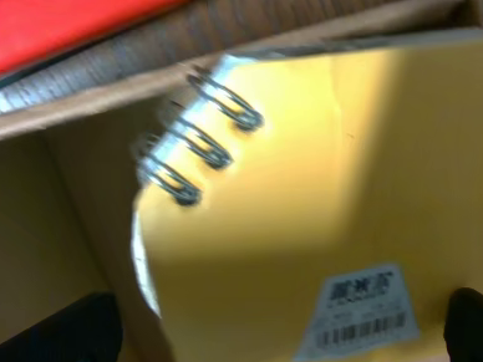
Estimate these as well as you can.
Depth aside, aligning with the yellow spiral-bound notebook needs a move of 10 mm to the right and 33 mm up.
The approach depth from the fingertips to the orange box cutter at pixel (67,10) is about 66 mm.
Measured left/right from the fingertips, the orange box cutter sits 69 mm to the left.
